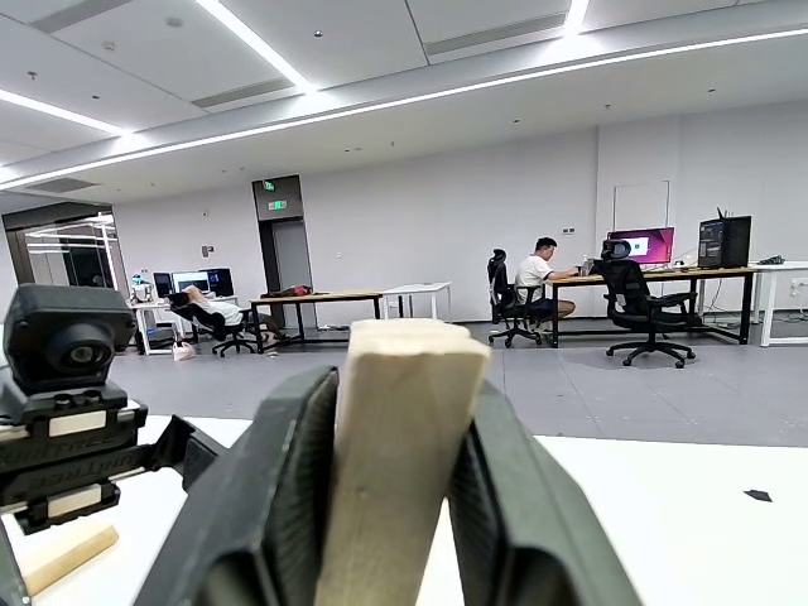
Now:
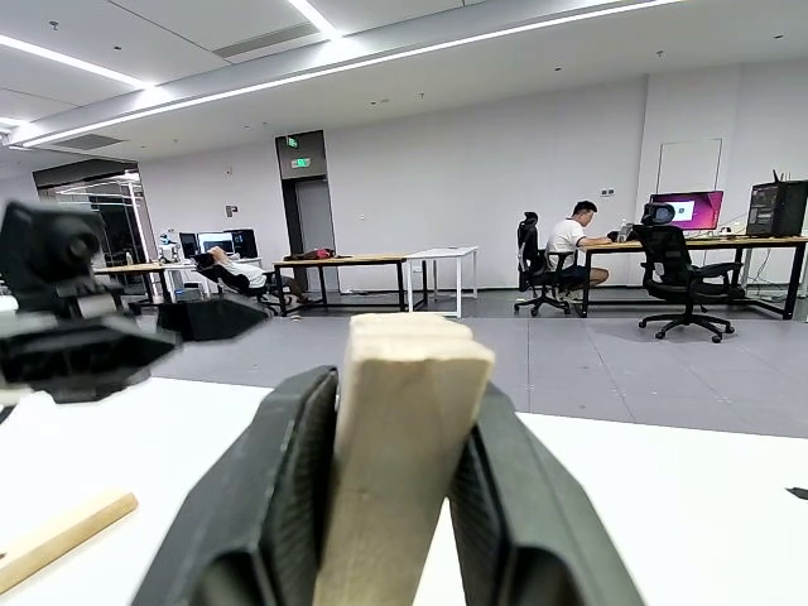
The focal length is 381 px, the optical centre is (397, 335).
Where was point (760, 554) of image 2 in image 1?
[723, 548]
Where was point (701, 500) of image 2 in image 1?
[666, 503]
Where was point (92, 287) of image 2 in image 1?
moved
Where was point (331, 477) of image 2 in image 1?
on the gripper
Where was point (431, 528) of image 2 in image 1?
on the gripper
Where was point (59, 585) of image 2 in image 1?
out of view
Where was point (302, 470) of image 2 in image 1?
on the gripper
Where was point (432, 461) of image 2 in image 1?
on the gripper
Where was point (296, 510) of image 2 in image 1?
on the gripper
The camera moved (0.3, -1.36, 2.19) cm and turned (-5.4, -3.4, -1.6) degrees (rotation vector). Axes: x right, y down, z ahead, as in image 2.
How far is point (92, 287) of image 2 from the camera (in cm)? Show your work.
In image 1: it moved, so can't triangulate
Estimated depth ≈ 20.6 cm
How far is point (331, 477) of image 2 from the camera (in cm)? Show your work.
In image 1: it moves with the camera, so can't triangulate
Estimated depth ≈ 7.5 cm
